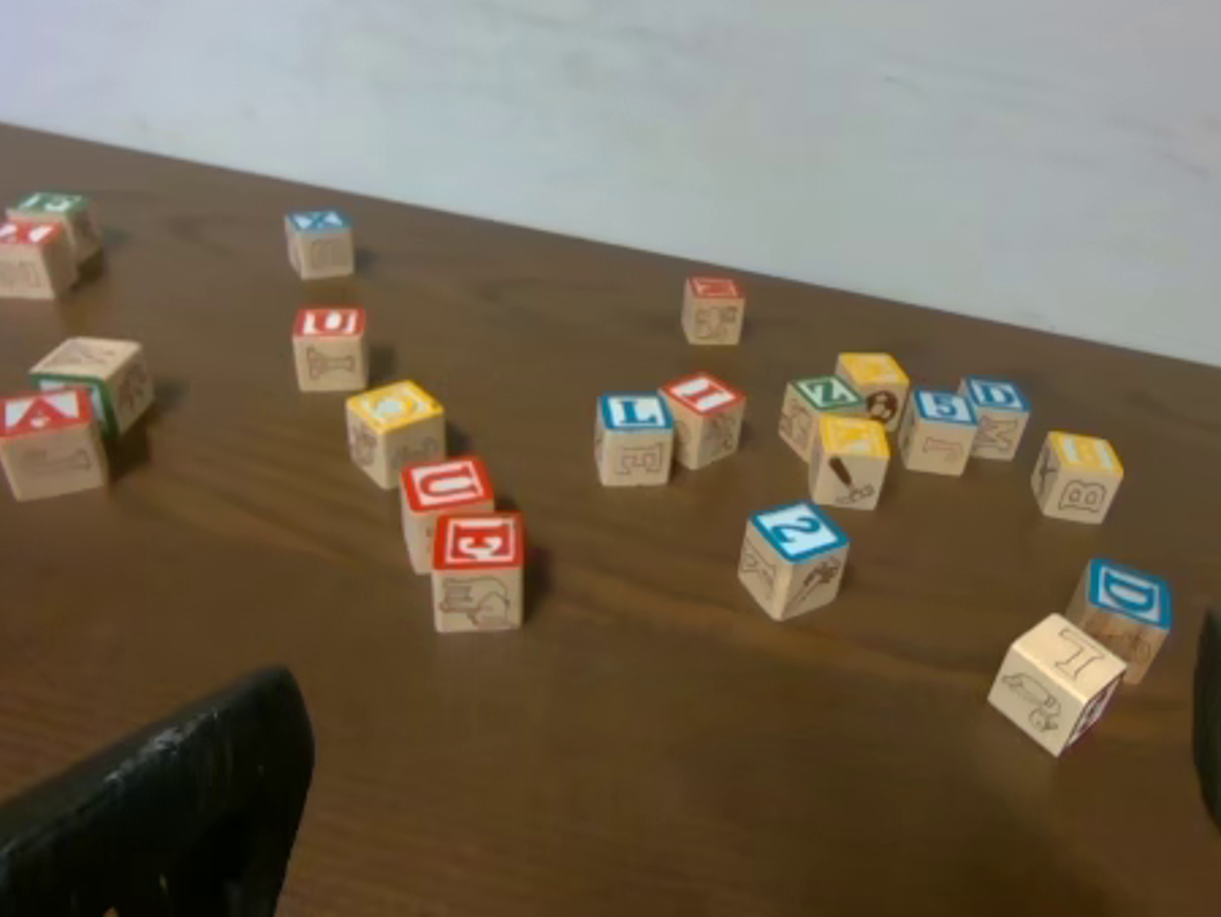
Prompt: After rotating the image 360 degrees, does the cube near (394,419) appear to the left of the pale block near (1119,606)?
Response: yes

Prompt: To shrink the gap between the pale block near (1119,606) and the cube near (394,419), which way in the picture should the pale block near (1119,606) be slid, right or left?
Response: left

